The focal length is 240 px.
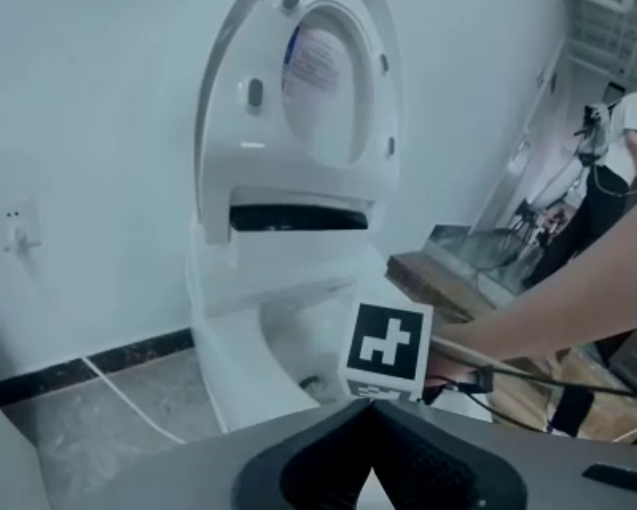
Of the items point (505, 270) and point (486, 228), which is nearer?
point (505, 270)

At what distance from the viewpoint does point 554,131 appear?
7.394 feet

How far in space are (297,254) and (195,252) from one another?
161mm

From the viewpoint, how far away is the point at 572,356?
68.2 cm

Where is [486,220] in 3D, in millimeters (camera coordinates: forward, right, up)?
(2132, 1718, 400)

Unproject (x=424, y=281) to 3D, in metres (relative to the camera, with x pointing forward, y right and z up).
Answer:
(1.095, 0.515, -0.124)

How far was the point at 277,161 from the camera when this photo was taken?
1.113ft

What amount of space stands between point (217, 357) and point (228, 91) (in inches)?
13.00

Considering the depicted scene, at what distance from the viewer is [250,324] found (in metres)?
0.333

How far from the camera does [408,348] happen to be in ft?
0.525

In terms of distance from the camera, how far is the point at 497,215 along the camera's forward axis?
7.822 feet

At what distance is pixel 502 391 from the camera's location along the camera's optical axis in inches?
26.15

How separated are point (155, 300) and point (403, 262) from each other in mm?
1079

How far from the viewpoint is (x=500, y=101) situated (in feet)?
3.508

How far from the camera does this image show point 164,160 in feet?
1.424

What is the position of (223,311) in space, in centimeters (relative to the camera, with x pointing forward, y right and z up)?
(33.3, -13.6, -7.7)

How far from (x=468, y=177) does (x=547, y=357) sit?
1156mm

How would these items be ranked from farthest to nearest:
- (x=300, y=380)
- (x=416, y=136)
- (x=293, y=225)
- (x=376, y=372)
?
1. (x=416, y=136)
2. (x=300, y=380)
3. (x=293, y=225)
4. (x=376, y=372)

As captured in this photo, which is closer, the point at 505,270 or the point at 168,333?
the point at 168,333

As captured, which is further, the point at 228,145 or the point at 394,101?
the point at 394,101

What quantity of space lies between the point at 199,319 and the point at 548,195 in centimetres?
472.1

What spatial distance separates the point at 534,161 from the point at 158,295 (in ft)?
12.225

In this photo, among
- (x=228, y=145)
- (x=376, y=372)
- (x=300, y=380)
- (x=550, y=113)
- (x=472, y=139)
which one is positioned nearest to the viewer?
(x=376, y=372)
